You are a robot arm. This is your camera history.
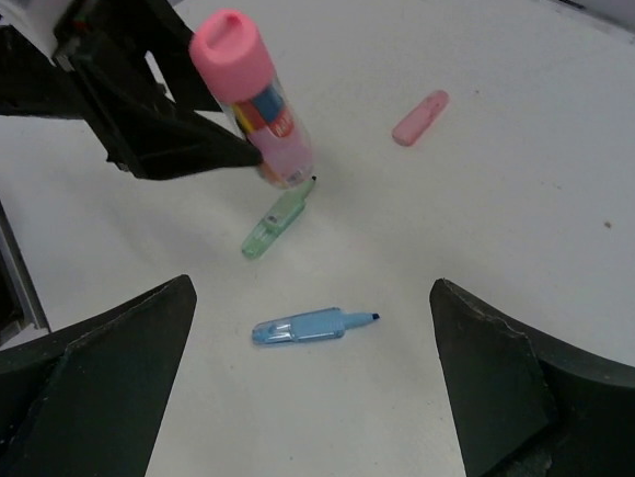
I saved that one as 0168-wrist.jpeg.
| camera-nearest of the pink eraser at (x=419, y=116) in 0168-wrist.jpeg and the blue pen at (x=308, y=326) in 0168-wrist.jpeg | the blue pen |
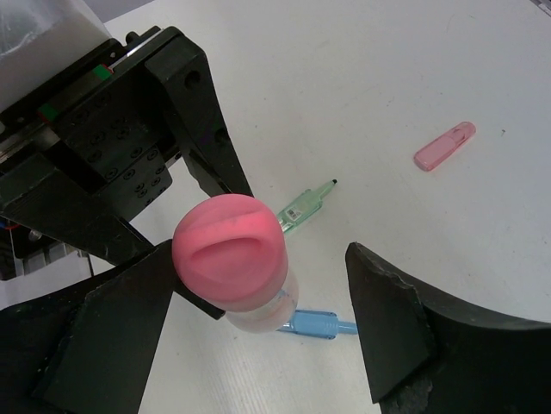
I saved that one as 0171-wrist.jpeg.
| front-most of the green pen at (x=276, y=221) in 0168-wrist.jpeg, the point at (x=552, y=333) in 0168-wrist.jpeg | the point at (x=552, y=333) in 0168-wrist.jpeg |
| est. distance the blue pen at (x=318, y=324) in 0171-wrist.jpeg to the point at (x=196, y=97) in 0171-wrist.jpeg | 27.5 cm |
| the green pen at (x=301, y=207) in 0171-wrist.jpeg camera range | 39.6 cm |
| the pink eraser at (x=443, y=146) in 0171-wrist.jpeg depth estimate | 40.1 cm |
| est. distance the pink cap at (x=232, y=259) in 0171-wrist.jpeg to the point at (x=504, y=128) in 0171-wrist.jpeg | 43.3 cm |
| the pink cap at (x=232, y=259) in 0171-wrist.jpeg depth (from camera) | 11.9 cm |
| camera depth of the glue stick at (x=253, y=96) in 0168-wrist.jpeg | 26.1 cm |
